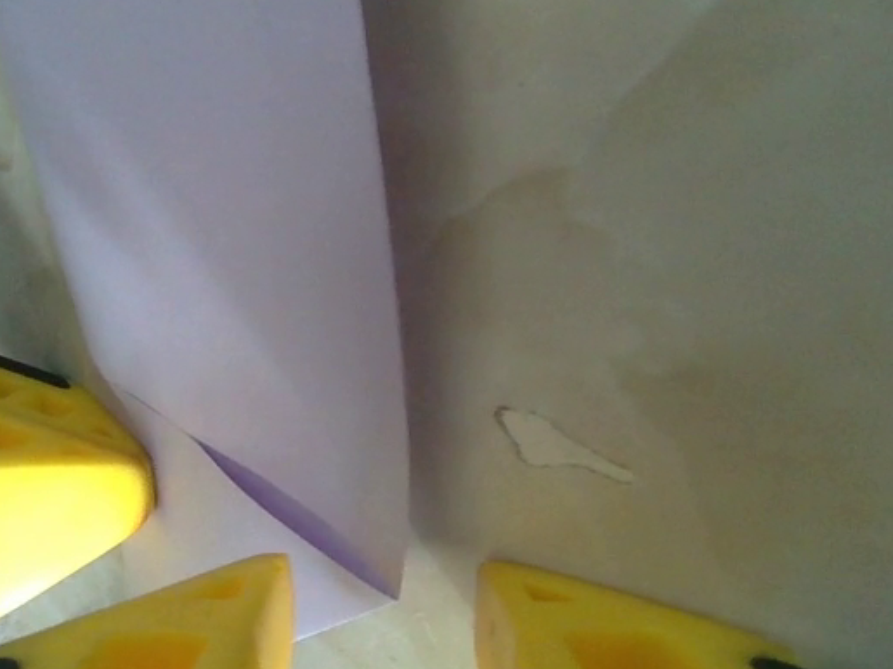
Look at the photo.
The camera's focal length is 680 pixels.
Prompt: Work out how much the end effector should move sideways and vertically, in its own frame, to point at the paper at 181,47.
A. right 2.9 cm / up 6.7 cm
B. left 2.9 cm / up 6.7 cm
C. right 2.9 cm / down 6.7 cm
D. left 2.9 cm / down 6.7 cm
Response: B. left 2.9 cm / up 6.7 cm

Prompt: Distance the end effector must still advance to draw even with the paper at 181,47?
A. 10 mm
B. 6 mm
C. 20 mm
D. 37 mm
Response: D. 37 mm

